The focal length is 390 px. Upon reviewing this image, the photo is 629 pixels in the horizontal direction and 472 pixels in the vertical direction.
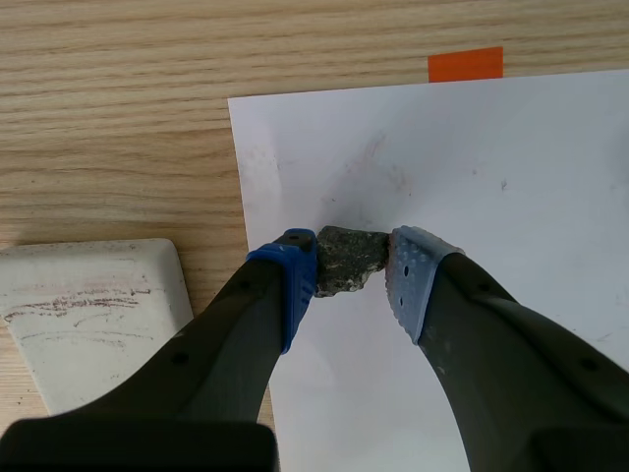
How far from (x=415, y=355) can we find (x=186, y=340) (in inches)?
3.70

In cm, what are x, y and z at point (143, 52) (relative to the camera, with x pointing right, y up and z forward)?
(-4.9, 5.4, 10.9)

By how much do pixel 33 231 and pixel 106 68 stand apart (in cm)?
6.3

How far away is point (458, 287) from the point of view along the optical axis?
94 mm

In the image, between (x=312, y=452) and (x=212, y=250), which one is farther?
(x=312, y=452)

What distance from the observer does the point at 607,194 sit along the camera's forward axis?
11.7 cm

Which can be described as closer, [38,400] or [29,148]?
[29,148]

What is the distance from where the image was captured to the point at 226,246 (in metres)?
0.130

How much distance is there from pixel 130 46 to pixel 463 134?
0.324ft

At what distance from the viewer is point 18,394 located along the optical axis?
162mm

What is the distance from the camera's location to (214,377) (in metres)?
0.071

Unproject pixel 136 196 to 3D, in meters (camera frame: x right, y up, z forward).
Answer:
(-0.059, 0.015, 0.125)

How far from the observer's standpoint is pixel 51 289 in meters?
0.125

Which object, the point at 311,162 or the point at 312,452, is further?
the point at 312,452

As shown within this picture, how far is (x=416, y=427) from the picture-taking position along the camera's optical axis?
15.7cm

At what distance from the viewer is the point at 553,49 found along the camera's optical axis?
0.103 m

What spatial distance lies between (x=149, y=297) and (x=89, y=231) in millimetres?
33
